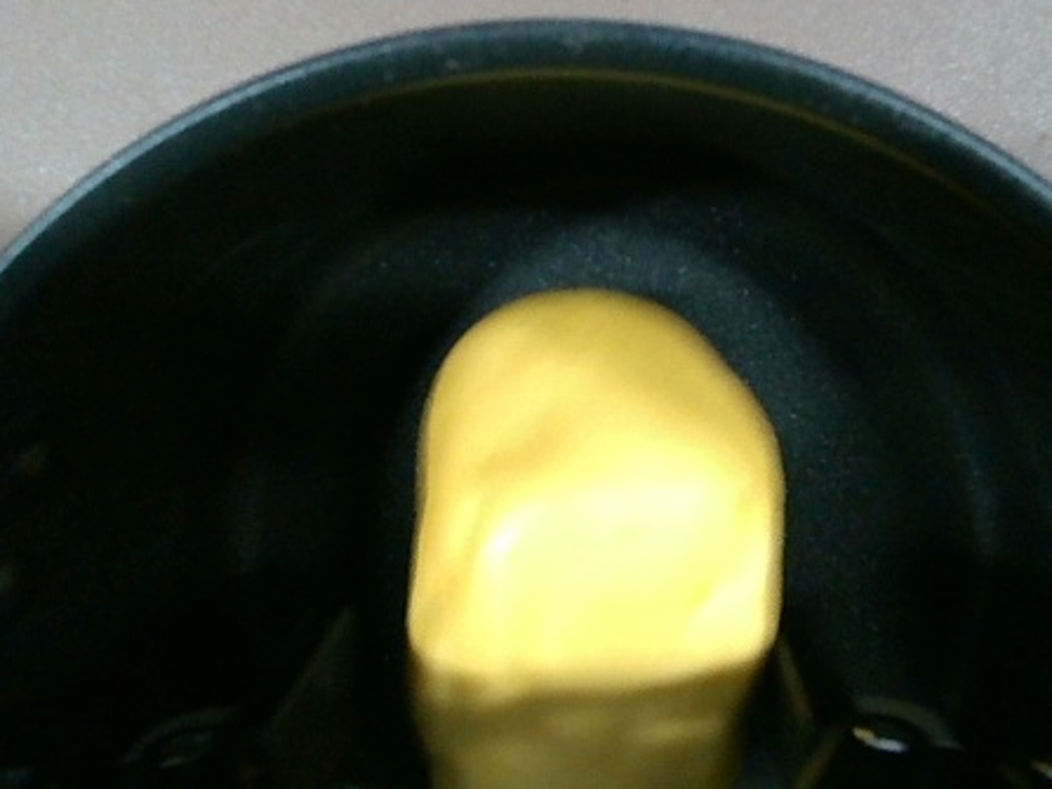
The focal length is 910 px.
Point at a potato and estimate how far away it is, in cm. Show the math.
Position in the image: (594, 561)
Opposite edges: (410, 578), (782, 578)
Size in the image = 782 - 410 = 372 px
True size ≈ 5.3 cm
Depth = focal length × true size / size in the image = 910 × 5.3 / 372 = 13.0 cm
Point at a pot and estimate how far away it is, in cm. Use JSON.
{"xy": [123, 349], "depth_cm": 11.9}
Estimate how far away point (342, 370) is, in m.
0.17
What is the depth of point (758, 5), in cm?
16.8
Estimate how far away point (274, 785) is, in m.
0.12
